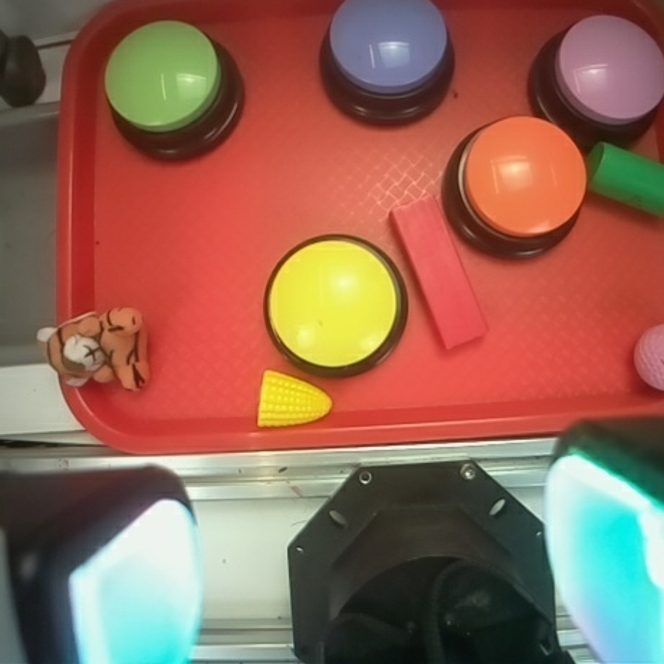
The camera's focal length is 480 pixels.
Turn the image a quarter turn counterclockwise. Which of the tiger seen at (99, 348) or the button seen at (522, 178) would then be further left?
=> the button
Suppose wrapping paper unrolled sideways across the frame reached the button seen at (522, 178) first and the tiger seen at (99, 348) second. Which edge, left or right, did it start at?
=> right
To carry something from the tiger seen at (99, 348) over to the button seen at (522, 178), which direction in the camera image does the arm travel, right or left?
=> right
